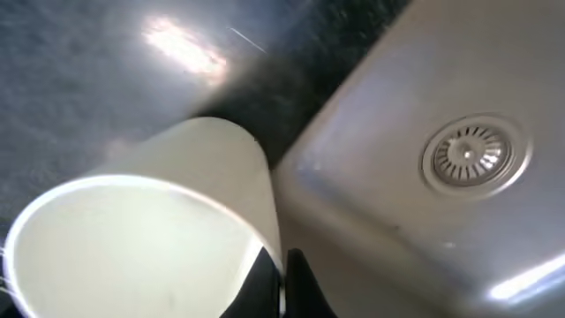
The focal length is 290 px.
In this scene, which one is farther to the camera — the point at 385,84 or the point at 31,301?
the point at 385,84

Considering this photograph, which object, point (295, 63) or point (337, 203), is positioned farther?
point (337, 203)

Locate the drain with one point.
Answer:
(470, 152)

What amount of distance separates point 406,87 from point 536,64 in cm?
5.1

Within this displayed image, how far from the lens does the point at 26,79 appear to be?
15.1 cm

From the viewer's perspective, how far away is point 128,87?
0.472 feet

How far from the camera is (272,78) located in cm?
13.5

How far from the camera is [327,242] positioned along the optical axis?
0.178 metres

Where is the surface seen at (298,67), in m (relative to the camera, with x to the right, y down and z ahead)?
(0.008, -0.043, 0.131)

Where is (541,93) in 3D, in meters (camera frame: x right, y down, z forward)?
(0.113, -0.030, 0.125)

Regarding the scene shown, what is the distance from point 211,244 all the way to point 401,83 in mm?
109

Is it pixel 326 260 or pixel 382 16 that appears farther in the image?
pixel 326 260

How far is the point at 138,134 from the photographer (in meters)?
0.155

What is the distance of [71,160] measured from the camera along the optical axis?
0.172 meters

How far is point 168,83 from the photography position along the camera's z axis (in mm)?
141

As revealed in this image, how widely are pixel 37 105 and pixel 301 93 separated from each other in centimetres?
14.5

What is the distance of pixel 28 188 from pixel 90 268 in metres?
0.146

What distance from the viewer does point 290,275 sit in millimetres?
79
